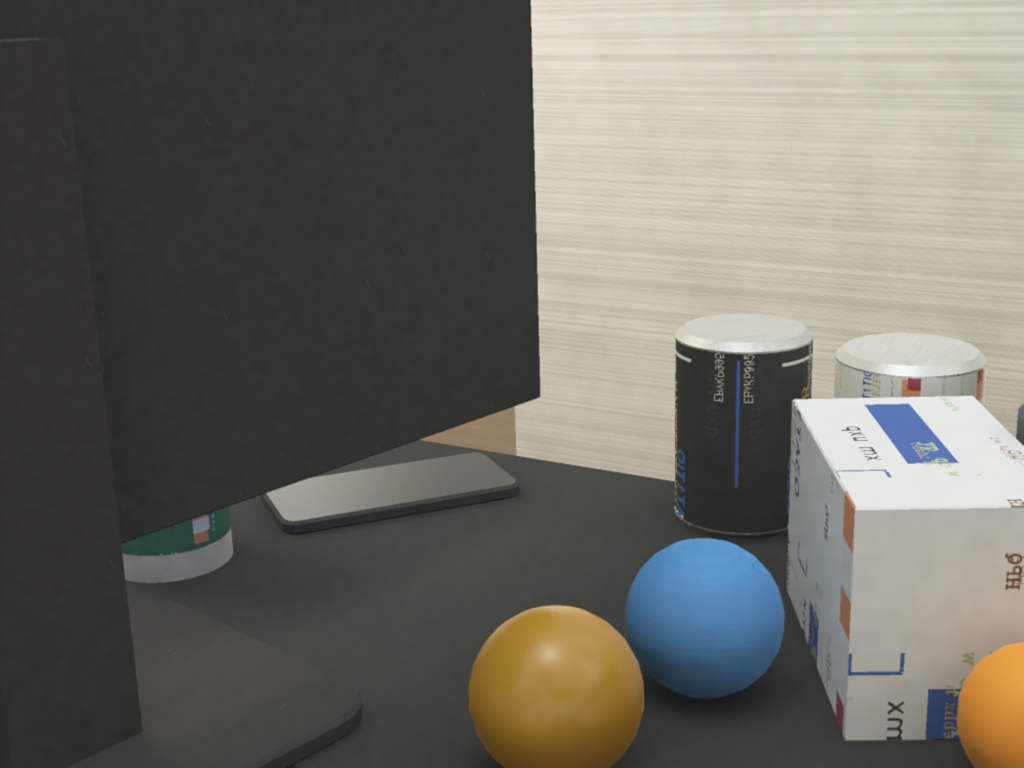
Query: Is the ball at [704, 618] farther from the camera than the can at [737, 421]?
(A) Yes
(B) No
Result: (B)
Query: Looking at this photo, what's the depth of the point at [467, 390]?
(A) 12.6 in
(B) 27.8 in
(C) 18.7 in
Result: (B)
Query: Compute the depth of the phone at [388, 493] in camera coordinates.
(A) 32.2 in
(B) 14.9 in
(C) 21.9 in
Result: (A)
Query: The ball at [704, 618] to the can at [737, 421], how far?
(A) 7.7 in
(B) 2.9 in
(C) 4.8 in
Result: (A)
Query: Taking 20 in as the threshold, is the point at [670, 156] beyond it from the camera?
(A) No
(B) Yes
Result: (B)
